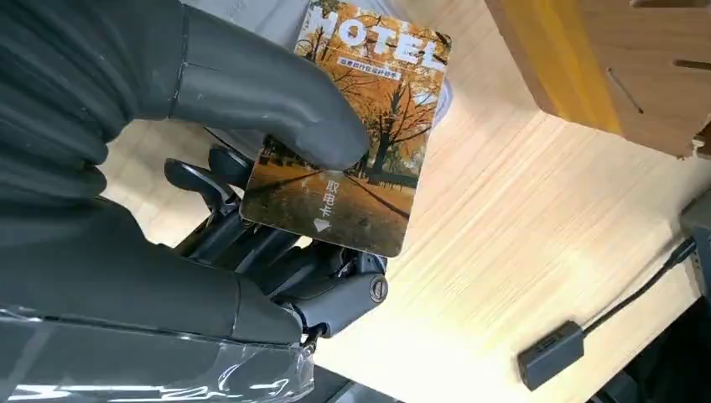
Comparing point [465, 342] and point [485, 184], the smaller distance from the camera belongs to point [485, 184].
The camera sees the card at [387, 166] at a depth of 13 centimeters.
Looking through the camera, point [422, 326] is about 29 centimeters away.
The depth gap between point [381, 84] and the farther point [433, 222] is 12 centimeters.
From the lens, point [499, 346] is about 33 centimeters away.
